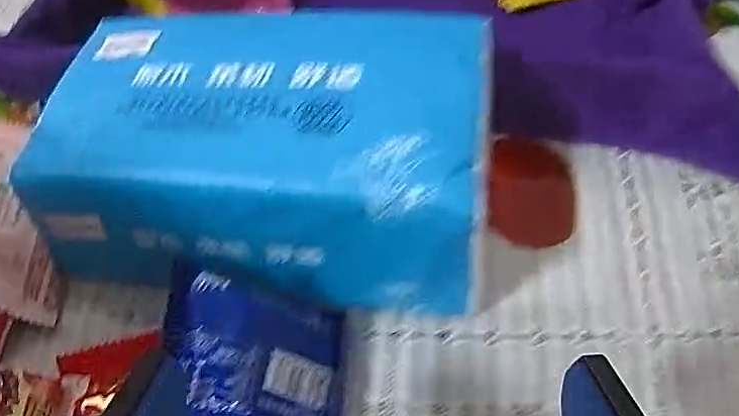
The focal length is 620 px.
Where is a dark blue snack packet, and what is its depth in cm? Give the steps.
Position in the image: (256, 352)
Endpoints: (163, 338), (342, 386)
Span in pixels = √((342 - 163)² + (386 - 338)²) = 185 px
Actual span ≈ 5.5 cm
Distance from the camera = focal length × actual span / span in pixels = 620 × 5.5 / 185 = 18.4 cm
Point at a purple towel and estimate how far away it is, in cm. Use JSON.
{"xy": [615, 66], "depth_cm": 21.8}
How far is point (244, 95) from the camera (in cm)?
18.6
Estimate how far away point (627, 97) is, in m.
0.22
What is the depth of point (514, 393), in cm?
18.2
